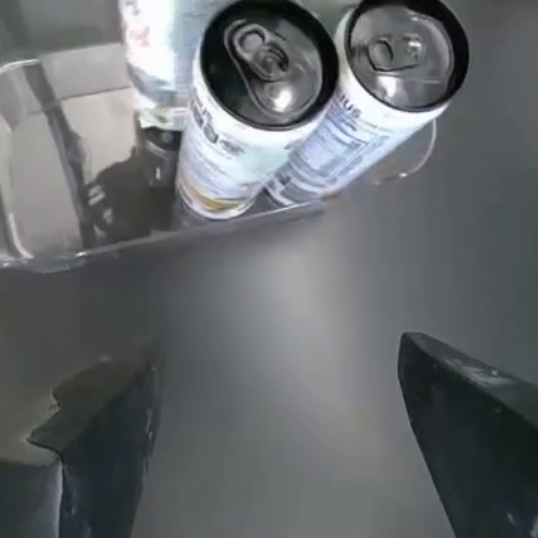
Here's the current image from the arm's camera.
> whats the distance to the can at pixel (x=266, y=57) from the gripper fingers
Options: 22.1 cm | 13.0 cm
13.0 cm
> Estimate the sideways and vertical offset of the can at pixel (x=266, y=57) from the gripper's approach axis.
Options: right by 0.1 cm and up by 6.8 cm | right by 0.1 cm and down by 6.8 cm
right by 0.1 cm and up by 6.8 cm
